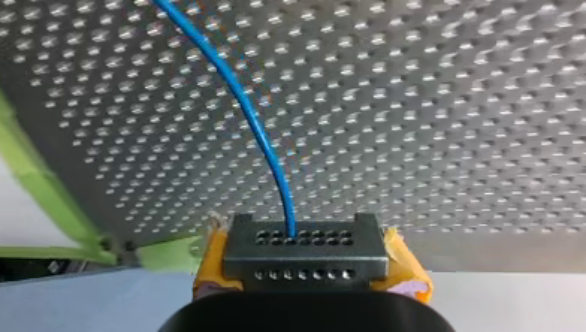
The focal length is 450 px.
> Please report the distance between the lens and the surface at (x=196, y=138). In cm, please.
about 35.6 cm
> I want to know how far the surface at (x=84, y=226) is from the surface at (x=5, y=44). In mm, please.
about 214 mm
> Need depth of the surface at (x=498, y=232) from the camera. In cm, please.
about 38.4 cm
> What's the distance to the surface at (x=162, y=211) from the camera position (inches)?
about 17.0 in
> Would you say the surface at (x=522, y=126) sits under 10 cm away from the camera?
no
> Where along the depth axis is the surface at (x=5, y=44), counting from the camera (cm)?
about 31.7 cm
